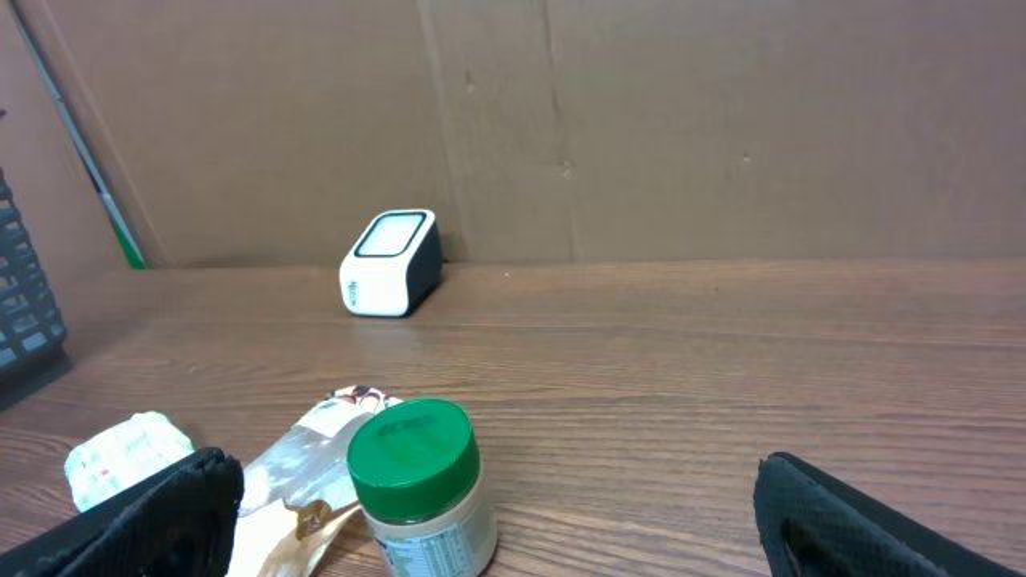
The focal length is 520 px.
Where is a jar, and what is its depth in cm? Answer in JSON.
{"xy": [414, 457], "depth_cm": 25.5}
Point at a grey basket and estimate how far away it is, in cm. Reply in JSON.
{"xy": [34, 330], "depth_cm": 54.9}
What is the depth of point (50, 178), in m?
0.87
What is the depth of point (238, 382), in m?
0.51
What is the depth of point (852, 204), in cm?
52.3
